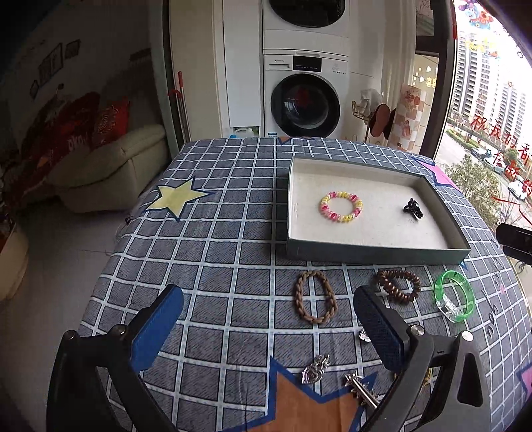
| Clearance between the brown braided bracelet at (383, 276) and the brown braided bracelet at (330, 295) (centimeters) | 5.5 |
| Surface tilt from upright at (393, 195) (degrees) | 89 |
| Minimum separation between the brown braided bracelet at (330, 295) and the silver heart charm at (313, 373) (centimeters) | 3.3 |
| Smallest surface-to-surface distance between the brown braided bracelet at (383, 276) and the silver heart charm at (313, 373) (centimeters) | 9.5 |
